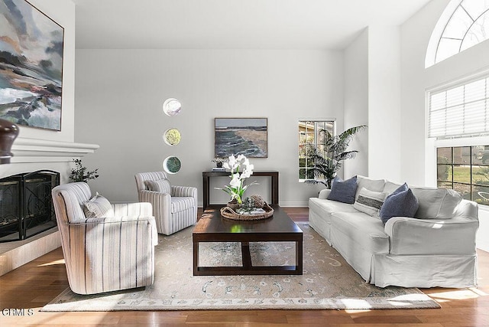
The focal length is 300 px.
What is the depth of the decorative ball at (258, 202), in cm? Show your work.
Opposite edges: (250, 202), (266, 202)
True size ≈ 18.1 cm
Size in the image = 266 - 250 = 16 px
Distance from the camera = focal length × true size / size in the image = 300 × 18.1 / 16 = 339.4 cm
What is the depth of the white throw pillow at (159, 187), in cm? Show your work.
Opposite edges: (144, 183), (171, 187)
True size ≈ 38.7 cm
Size in the image = √((171 - 144)² + (187 - 183)²) = 27 px
Distance from the camera = focal length × true size / size in the image = 300 × 38.7 / 27 = 430.0 cm
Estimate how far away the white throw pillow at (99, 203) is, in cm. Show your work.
Opposite edges: (82, 206), (112, 206)
True size ≈ 25.2 cm
Size in the image = 112 - 82 = 30 px
Distance from the camera = focal length × true size / size in the image = 300 × 25.2 / 30 = 252.0 cm
